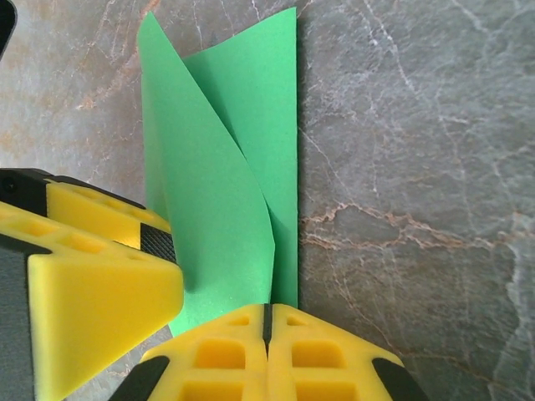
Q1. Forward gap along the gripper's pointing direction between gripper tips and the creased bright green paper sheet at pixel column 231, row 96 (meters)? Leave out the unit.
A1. 0.037

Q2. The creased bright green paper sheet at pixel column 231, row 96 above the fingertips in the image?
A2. yes

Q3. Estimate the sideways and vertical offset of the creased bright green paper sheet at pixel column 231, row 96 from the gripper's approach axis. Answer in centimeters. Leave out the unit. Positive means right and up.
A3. (-1.3, 5.6)

